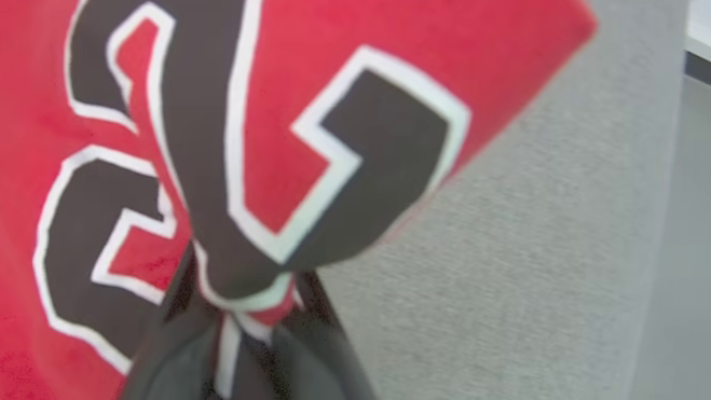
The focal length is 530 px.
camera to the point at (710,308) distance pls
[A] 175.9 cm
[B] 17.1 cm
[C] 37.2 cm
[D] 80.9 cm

D

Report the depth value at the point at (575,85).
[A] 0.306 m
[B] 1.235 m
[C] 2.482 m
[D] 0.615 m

A

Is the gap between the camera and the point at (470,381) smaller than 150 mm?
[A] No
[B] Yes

A

